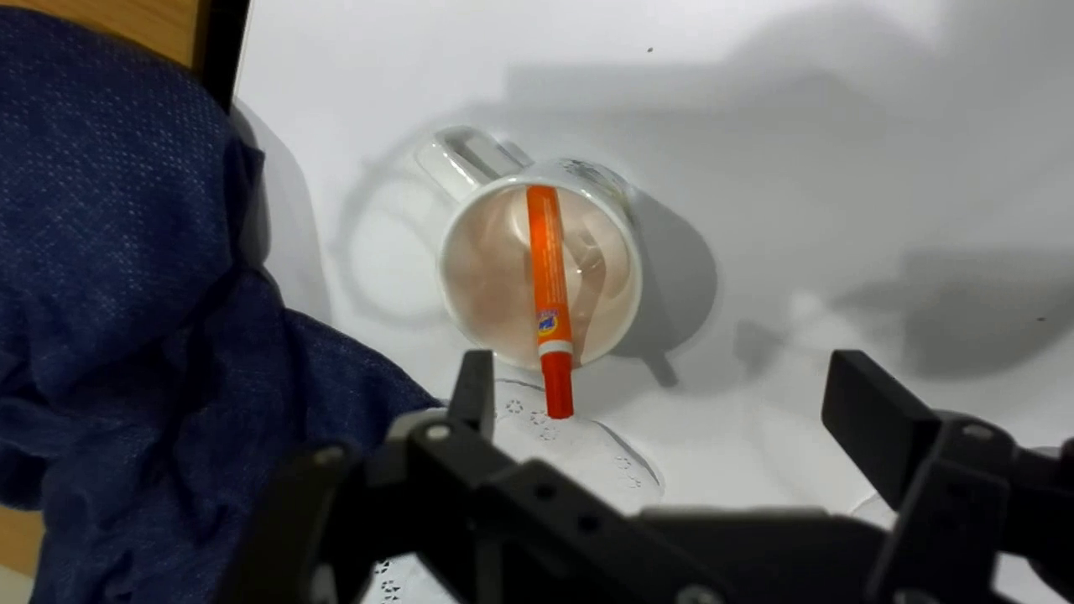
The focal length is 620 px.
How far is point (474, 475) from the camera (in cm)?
9.9
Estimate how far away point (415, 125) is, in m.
0.353
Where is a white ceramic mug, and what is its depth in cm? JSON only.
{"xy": [482, 258], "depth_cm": 31.7}
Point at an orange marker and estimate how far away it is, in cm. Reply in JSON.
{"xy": [542, 202], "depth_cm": 32.2}
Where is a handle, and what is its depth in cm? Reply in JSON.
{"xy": [464, 158], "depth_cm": 29.4}
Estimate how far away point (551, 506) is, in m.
0.088
